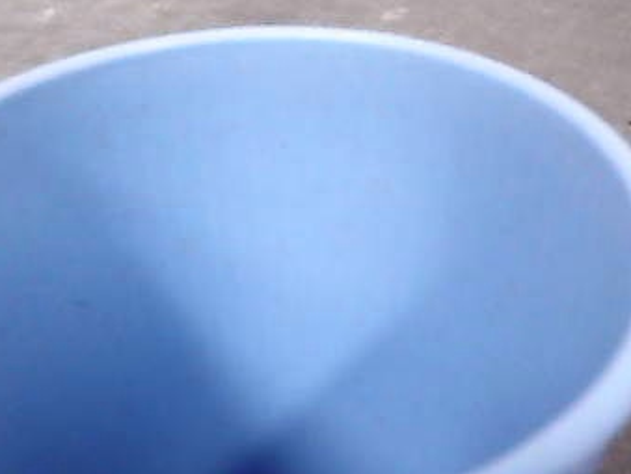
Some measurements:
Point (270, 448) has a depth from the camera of 13.8 cm.
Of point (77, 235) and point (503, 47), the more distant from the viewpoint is point (503, 47).
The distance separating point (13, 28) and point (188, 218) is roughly 36.8 cm.
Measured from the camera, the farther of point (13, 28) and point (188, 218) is point (13, 28).
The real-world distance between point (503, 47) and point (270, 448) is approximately 27.7 cm.
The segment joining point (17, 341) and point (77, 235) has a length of 1.6 cm.
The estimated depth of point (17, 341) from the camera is 10.6 cm.
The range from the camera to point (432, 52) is 10.6 cm.
